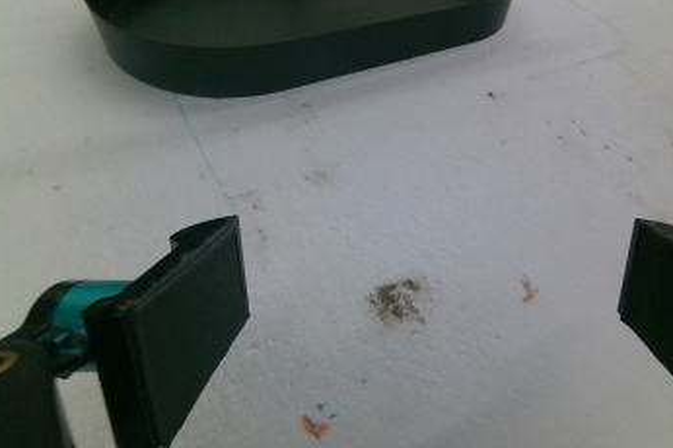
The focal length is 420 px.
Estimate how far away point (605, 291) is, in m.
0.184
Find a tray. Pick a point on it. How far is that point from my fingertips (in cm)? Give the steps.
Where the fingertips would meet: at (427, 242), depth ≈ 11.4 cm
Tray: at (197, 57), depth ≈ 21.4 cm
Forward = object depth - fingertip depth = 21.4 - 11.4 = 10.0 cm
Right of the fingertips ≈ -10.8 cm
Down from the fingertips ≈ -8.7 cm
Total distance = √(forward² + right² + down²) = √(10.0² + (-10.8)² + (-8.7)²) = 17.1 cm
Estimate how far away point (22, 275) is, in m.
0.158
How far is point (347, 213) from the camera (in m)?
0.194
